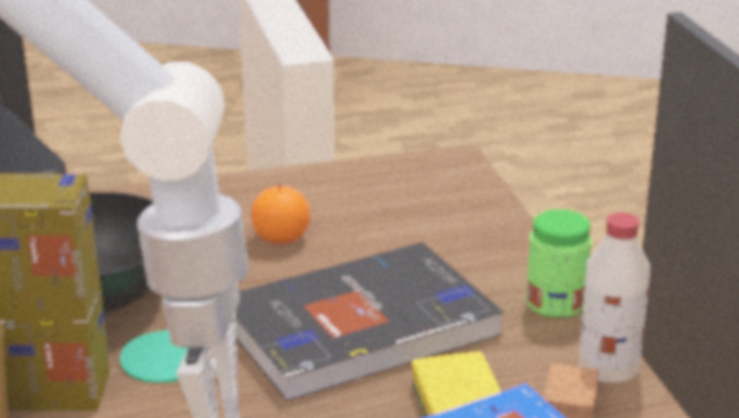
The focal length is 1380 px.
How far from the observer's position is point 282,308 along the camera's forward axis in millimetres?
1375

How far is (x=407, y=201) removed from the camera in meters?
1.635

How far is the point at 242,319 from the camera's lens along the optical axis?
4.450 ft

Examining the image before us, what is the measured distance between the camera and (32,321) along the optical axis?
4.009 feet

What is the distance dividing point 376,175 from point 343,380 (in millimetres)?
441

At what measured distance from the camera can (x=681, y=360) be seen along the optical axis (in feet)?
6.078

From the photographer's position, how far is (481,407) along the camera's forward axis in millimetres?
1149

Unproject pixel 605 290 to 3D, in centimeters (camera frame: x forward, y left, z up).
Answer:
(126.2, -21.6, -7.5)

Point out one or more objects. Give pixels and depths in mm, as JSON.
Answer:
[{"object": "jar", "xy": [559, 263], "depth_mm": 1369}, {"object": "coaster", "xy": [152, 358], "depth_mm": 1337}, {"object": "box", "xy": [4, 277], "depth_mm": 1201}]

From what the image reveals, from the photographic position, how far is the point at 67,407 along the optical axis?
1265mm

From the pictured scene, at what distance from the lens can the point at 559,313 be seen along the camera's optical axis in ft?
4.581

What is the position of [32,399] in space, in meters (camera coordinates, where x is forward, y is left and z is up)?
(1.261, 0.309, -0.174)
